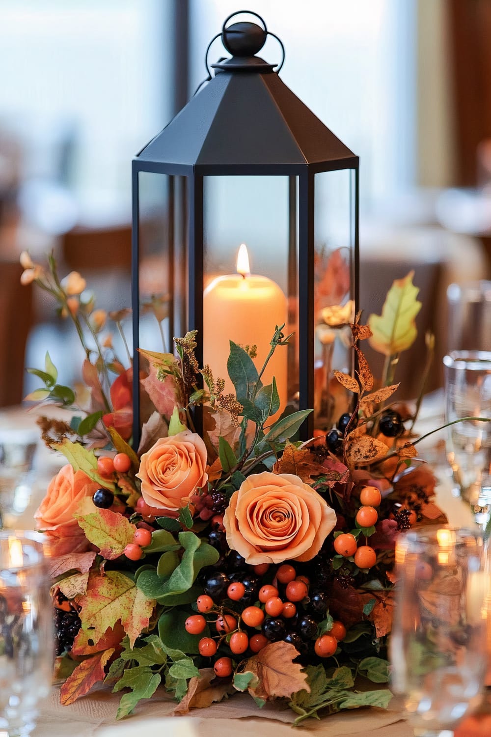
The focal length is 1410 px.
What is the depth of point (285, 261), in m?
1.229
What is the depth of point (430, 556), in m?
0.958
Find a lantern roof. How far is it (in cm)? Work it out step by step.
Pixel: (246, 121)
Edges: (174, 119), (357, 156)
Apparent size = √((357 - 174)² + (156 - 119)²) = 187 px
Actual size ≈ 15.9 cm
Depth = focal length × actual size / apparent size = 1410 × 15.9 / 187 = 119.9 cm
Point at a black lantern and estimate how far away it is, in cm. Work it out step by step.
Pixel: (259, 208)
Edges: (227, 19), (303, 435)
Apparent size = √((303 - 227)² + (435 - 19)²) = 423 px
Actual size ≈ 36.2 cm
Depth = focal length × actual size / apparent size = 1410 × 36.2 / 423 = 120.7 cm
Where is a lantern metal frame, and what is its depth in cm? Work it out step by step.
Pixel: (244, 155)
Edges: (246, 11), (302, 436)
Apparent size = √((302 - 246)² + (436 - 11)²) = 429 px
Actual size ≈ 36.1 cm
Depth = focal length × actual size / apparent size = 1410 × 36.1 / 429 = 118.7 cm
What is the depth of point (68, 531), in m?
1.168
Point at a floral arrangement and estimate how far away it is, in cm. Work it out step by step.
Pixel: (228, 523)
Edges: (21, 261), (386, 651)
Apparent size = √((386 - 21)² + (651 - 261)²) = 534 px
Actual size ≈ 42.1 cm
Depth = focal length × actual size / apparent size = 1410 × 42.1 / 534 = 111.2 cm
